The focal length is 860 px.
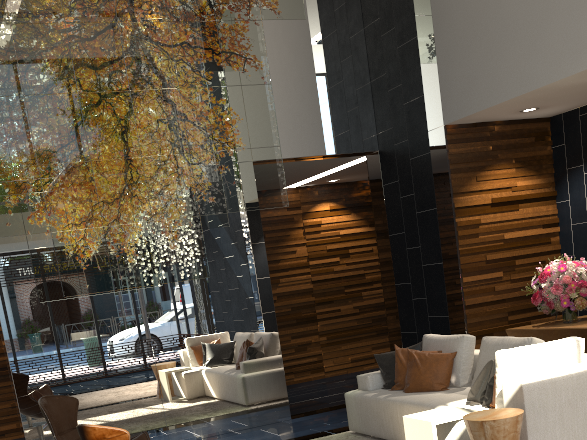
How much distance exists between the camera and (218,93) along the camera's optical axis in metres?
8.57

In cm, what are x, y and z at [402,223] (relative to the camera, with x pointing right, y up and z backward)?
(121, -4, -986)

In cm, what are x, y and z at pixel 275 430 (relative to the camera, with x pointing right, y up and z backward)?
(-20, -217, -889)

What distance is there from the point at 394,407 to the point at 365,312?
6.03 m

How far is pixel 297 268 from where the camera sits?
1286 cm

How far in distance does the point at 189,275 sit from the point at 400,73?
322 cm

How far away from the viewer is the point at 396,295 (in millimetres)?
10121

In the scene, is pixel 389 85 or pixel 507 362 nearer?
pixel 507 362

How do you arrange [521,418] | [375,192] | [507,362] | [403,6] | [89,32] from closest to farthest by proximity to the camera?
[521,418], [507,362], [89,32], [403,6], [375,192]

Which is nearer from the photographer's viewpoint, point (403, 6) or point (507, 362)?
point (507, 362)

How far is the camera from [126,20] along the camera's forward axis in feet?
27.3

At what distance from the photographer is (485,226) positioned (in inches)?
356

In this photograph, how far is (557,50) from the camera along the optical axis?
7388mm

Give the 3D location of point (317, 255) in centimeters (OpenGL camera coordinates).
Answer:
(35, -52, -1298)

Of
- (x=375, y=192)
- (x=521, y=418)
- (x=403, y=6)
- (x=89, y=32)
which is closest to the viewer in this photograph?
(x=521, y=418)

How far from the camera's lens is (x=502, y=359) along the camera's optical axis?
19.0ft

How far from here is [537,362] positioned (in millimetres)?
5845

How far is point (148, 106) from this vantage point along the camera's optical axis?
27.2 ft

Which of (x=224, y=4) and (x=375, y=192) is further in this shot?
(x=375, y=192)

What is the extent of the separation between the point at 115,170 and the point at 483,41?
348 centimetres

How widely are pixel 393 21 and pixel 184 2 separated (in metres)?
2.33

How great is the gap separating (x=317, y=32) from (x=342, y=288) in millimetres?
4240

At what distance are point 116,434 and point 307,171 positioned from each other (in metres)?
6.93
